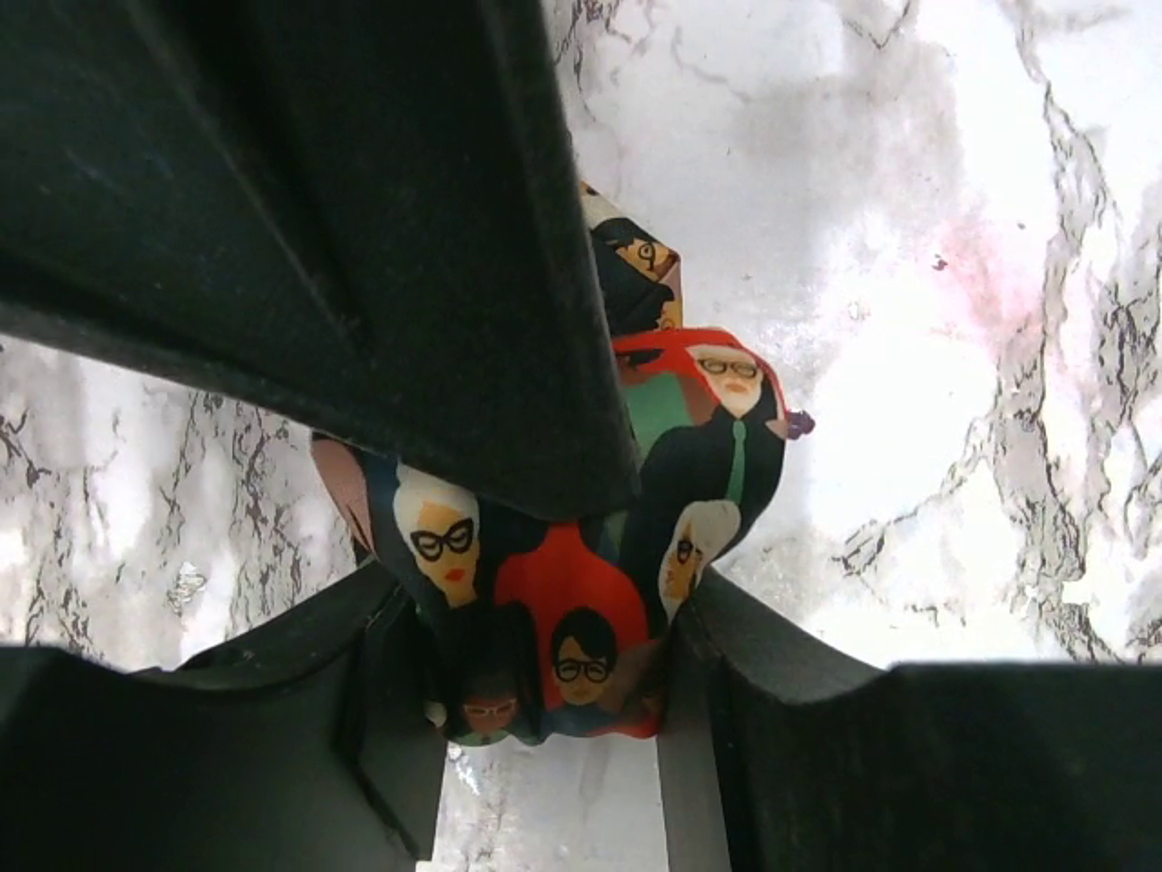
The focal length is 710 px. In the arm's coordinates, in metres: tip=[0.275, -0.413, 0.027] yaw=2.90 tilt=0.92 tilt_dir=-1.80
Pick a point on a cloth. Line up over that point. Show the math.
Cloth: pixel (547, 616)
Where the gripper would land: (555, 534)
Gap right in the image ≈ 0.002 m
Gap up in the image ≈ -0.008 m
Image right, in the arm's axes = (cos(yaw), sin(yaw)) = (cos(2.90), sin(2.90)) = (-0.971, 0.239)
Image up, in the arm's axes = (-sin(yaw), cos(yaw)) = (-0.239, -0.971)
Move = gap right × image right + gap up × image up = 0.002 × (-0.971, 0.239) + (-0.008) × (-0.239, -0.971) = (0.000, 0.008) m
New position = tip + move = (0.275, -0.413) + (0.000, 0.008) = (0.275, -0.405) m
Distance to move = √(0.000² + 0.008²) = 0.008 m
Lined up before moving (within 0.02 m)? 0.008 < 0.02, so yes
